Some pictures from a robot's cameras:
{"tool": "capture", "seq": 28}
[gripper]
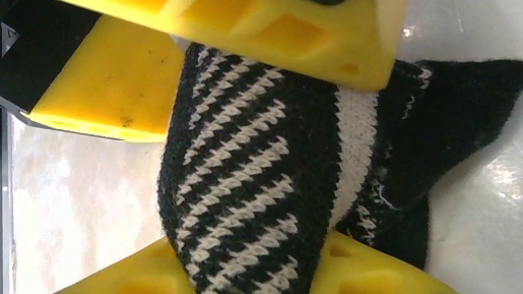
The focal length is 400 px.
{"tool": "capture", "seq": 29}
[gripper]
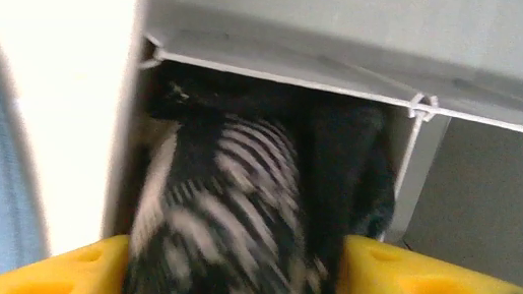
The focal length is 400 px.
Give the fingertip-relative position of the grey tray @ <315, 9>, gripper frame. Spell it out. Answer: Right by three centimetres; up by four centimetres; forward by nine centimetres.
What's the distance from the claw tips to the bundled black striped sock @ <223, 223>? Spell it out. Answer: Two centimetres.
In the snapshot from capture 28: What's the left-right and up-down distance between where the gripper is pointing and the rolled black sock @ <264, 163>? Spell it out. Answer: Right by zero centimetres; up by three centimetres.
